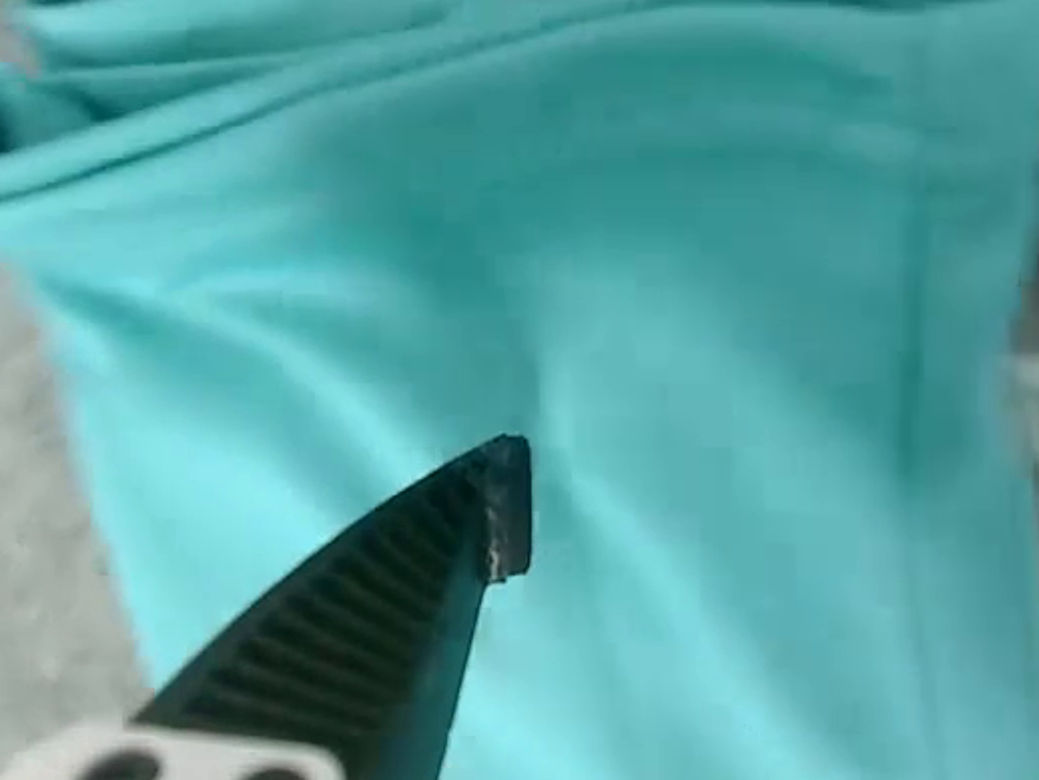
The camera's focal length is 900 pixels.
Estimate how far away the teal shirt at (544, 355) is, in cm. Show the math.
True span ≈ 15.4 cm
Edge pixels: (50, 346), (1002, 365)
Apparent span = √((1002 − 50)² + (365 − 346)²) = 952 px
Depth = focal length × true span / apparent span = 900 × 15.4 / 952 = 14.6 cm
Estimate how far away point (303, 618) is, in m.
0.093
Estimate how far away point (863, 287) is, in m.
0.127
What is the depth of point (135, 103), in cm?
13.7
